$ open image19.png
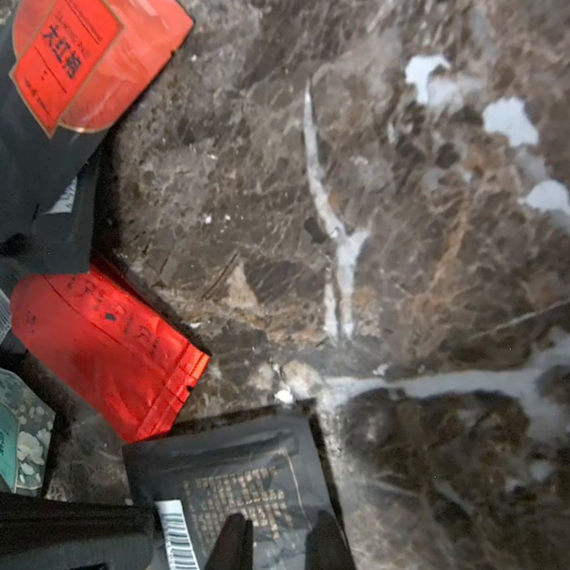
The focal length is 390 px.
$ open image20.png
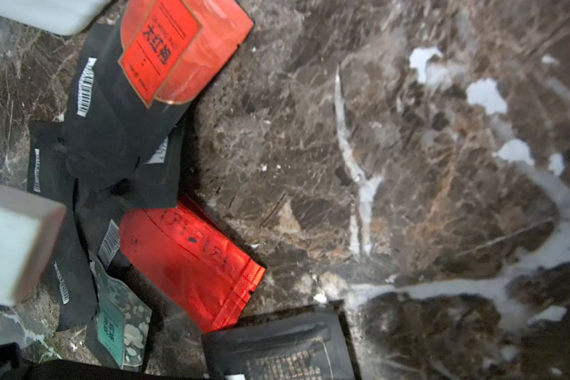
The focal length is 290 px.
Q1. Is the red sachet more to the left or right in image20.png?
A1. Left.

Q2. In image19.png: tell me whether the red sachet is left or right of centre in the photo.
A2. Left.

